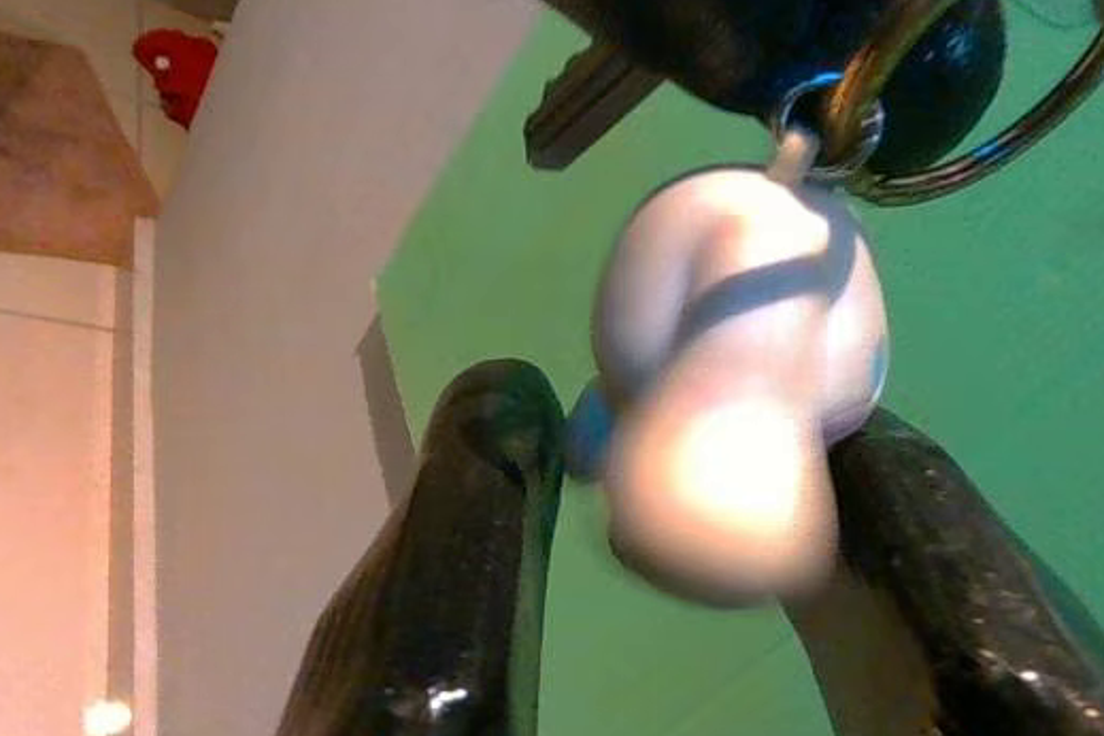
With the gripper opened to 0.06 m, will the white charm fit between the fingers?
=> Yes.
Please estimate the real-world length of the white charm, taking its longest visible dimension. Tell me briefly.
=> close to 0.036 m
